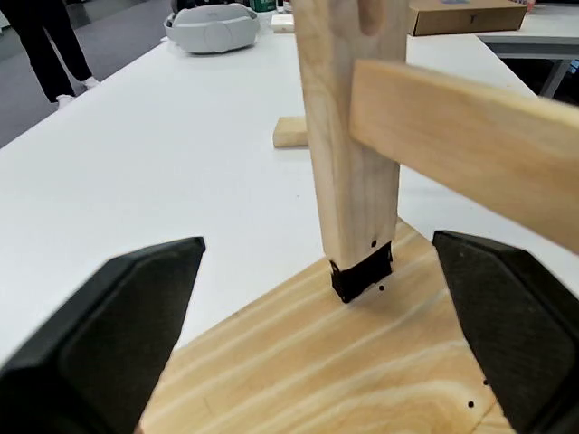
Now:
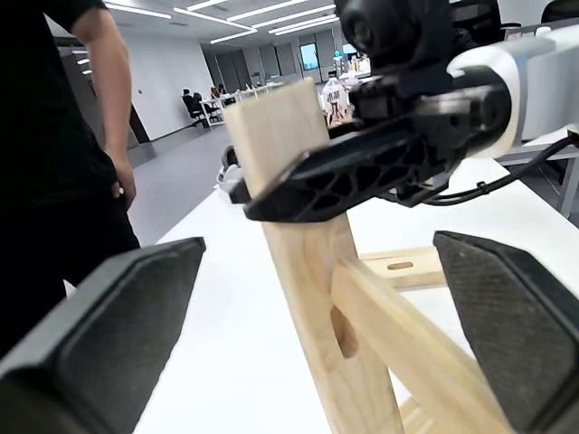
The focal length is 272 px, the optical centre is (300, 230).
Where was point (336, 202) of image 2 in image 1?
moved
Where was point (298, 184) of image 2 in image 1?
moved
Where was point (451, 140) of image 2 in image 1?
out of view
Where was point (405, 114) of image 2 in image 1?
out of view
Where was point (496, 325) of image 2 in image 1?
on the gripper
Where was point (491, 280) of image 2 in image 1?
on the gripper
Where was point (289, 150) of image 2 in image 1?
out of view
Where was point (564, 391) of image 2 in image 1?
on the gripper
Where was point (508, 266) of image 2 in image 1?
on the gripper
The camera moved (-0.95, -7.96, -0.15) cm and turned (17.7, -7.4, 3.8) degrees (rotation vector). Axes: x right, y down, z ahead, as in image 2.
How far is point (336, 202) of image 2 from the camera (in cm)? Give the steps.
Match in image 1: it moved, so can't triangulate
Estimated depth ≈ 11.6 cm
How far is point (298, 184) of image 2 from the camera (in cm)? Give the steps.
Match in image 1: it moved, so can't triangulate
Estimated depth ≈ 10.7 cm
